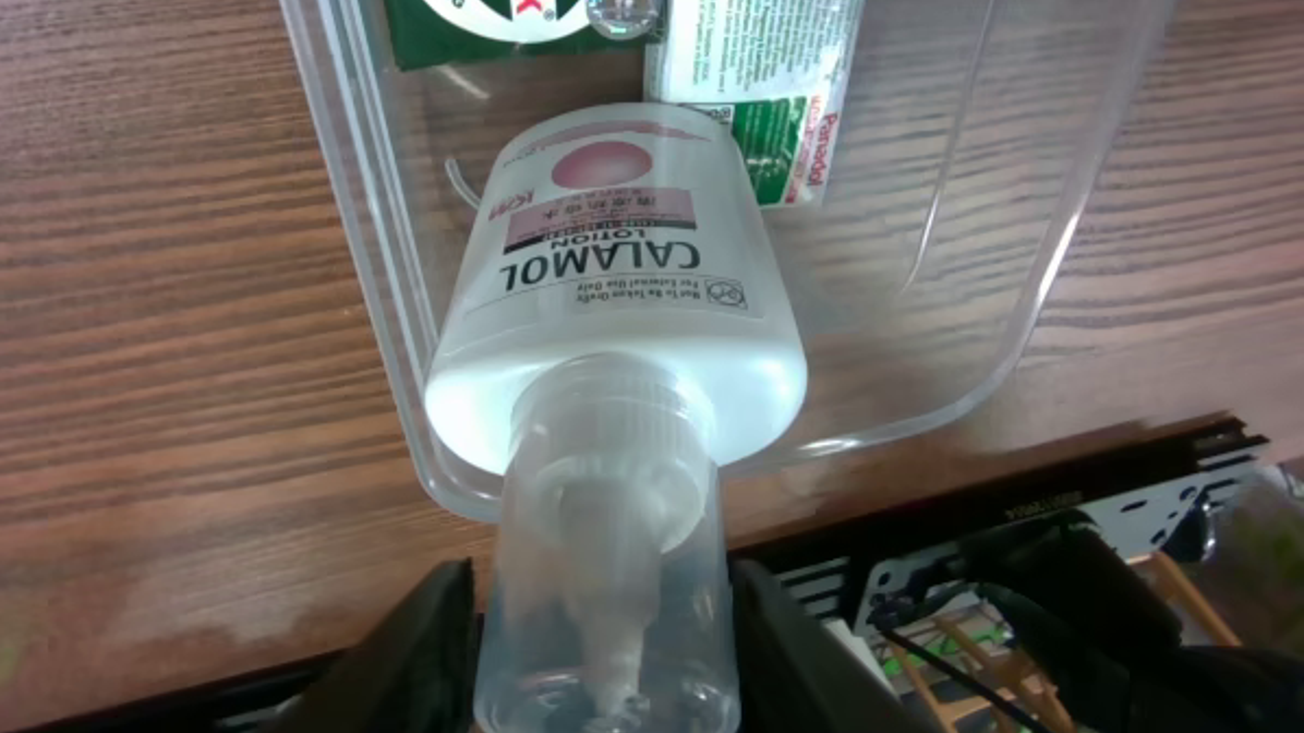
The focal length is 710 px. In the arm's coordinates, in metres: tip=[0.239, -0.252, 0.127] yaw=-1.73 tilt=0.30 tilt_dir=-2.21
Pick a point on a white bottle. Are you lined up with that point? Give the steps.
White bottle: at (618, 376)
Where the gripper would land: (481, 200)
Error right in the picture: about 0.008 m
Error up in the picture: about 0.021 m, ignoring height (the point only appears below the landing spot because of the viewpoint)
Picture right, in the arm's axes = (cos(yaw), sin(yaw)) = (cos(-1.73), sin(-1.73)) = (-0.159, -0.987)
Picture up, in the arm's axes = (-sin(yaw), cos(yaw)) = (0.987, -0.159)
Move = error right * picture right + error up * picture up = 0.008 * (-0.159, -0.987) + 0.021 * (0.987, -0.159) = (0.019, -0.011) m
Target = tip + move = (0.239, -0.252) + (0.019, -0.011) = (0.258, -0.263) m
Length of the move = sqrt(0.019^2 + (-0.011)^2) = 0.022 m
Lined up (within 0.02 m)? 0.022 >= 0.02, so no
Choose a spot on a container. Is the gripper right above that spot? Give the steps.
Container: at (1010, 35)
Where the gripper would land: (481, 200)
Error right in the picture: about 0.168 m
Error up in the picture: about 0.040 m
Picture right, in the arm's axes = (cos(yaw), sin(yaw)) = (cos(-1.73), sin(-1.73)) = (-0.159, -0.987)
Picture up, in the arm's axes = (-sin(yaw), cos(yaw)) = (0.987, -0.159)
Move = error right * picture right + error up * picture up = 0.168 * (-0.159, -0.987) + 0.040 * (0.987, -0.159) = (0.013, -0.172) m
Target = tip + move = (0.239, -0.252) + (0.013, -0.172) = (0.252, -0.424) m
Length of the move = sqrt(0.013^2 + (-0.172)^2) = 0.172 m
Lined up (within 0.02 m)? 0.172 >= 0.02, so no
